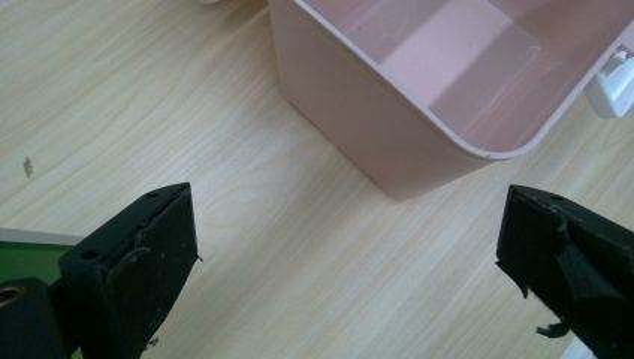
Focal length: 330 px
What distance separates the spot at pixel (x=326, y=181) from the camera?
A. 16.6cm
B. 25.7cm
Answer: B
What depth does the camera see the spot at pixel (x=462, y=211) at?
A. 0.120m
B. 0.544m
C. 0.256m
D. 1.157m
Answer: C
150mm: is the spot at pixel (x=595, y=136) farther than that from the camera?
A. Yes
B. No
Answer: A
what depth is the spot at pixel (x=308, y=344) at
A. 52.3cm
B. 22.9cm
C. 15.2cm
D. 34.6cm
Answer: B
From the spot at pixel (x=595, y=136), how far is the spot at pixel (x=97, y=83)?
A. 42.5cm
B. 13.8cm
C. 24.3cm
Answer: A
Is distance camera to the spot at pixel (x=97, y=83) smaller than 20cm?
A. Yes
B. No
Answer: B
